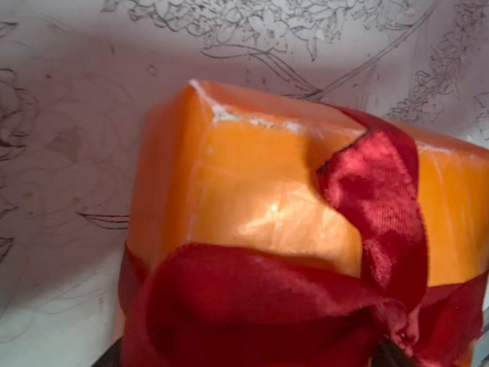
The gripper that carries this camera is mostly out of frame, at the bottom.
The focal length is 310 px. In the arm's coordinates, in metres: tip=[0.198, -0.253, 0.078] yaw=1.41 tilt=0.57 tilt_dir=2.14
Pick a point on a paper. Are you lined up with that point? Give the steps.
Paper: pixel (48, 17)
Where the gripper would land: (258, 356)
Gap right in the image ~ -0.058 m
Gap up in the image ~ 0.107 m
Image right, in the arm's axes = (cos(yaw), sin(yaw)) = (cos(1.41), sin(1.41)) = (0.160, 0.987)
Image up, in the arm's axes = (-sin(yaw), cos(yaw)) = (-0.987, 0.160)
Move = gap right * image right + gap up * image up = -0.058 * (0.160, 0.987) + 0.107 * (-0.987, 0.160) = (-0.115, -0.040) m
Goal = tip + move = (0.198, -0.253) + (-0.115, -0.040) = (0.083, -0.293) m
Distance to move = sqrt((-0.115)**2 + (-0.040)**2) = 0.122 m
Lined up (within 0.02 m)? 0.122 >= 0.02, so no
